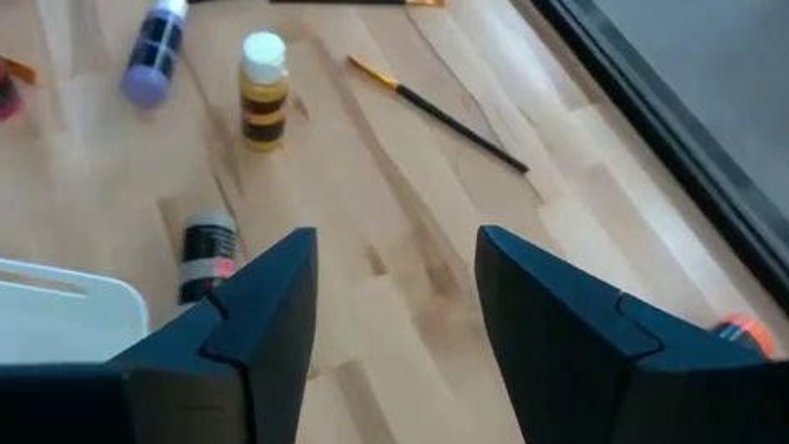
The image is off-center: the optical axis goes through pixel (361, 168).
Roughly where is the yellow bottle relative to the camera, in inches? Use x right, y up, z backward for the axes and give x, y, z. (-2.4, 2.2, -13.6)
